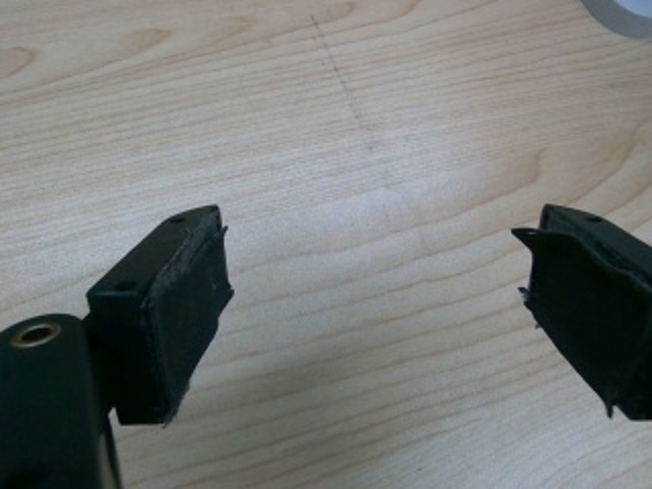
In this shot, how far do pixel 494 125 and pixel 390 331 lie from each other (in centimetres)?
10.2

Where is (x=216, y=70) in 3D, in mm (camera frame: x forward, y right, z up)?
(182, -44, 71)

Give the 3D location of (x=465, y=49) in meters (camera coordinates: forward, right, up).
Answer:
(0.200, 0.065, 0.090)

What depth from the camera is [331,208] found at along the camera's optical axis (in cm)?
16.2

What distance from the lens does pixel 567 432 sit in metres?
0.138

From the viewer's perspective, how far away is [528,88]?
0.640 ft

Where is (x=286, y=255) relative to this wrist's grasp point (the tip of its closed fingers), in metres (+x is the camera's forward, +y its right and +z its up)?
(0.046, -0.024, -0.008)

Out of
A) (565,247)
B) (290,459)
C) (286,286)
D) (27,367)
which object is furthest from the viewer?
(286,286)

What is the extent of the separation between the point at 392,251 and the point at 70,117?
12.8 cm

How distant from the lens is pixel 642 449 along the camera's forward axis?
0.452 ft

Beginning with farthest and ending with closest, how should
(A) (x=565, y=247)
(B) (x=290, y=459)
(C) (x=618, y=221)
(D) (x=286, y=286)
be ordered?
(C) (x=618, y=221)
(D) (x=286, y=286)
(B) (x=290, y=459)
(A) (x=565, y=247)

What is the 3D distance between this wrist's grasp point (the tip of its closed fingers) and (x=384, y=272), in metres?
0.050

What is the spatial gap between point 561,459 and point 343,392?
0.237 ft

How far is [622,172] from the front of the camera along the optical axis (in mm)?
182

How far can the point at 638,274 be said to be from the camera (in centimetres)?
6.9

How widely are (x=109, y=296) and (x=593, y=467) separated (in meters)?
0.149

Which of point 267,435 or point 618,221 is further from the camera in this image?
point 618,221

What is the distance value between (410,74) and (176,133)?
101 mm

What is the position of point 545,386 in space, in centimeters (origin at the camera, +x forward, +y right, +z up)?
(14.3, 7.3, -4.7)

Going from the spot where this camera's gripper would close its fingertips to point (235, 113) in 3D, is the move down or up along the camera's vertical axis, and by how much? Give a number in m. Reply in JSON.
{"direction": "up", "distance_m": 0.047}

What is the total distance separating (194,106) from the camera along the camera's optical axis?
0.174 m

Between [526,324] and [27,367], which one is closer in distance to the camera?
[27,367]

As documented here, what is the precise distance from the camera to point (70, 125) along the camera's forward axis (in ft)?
0.544

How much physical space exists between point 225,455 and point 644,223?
0.179m

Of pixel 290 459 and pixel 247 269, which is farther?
pixel 247 269

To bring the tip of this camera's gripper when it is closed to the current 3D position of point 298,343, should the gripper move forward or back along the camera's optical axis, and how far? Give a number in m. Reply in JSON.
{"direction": "forward", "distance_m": 0.035}

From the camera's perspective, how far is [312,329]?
0.144 metres
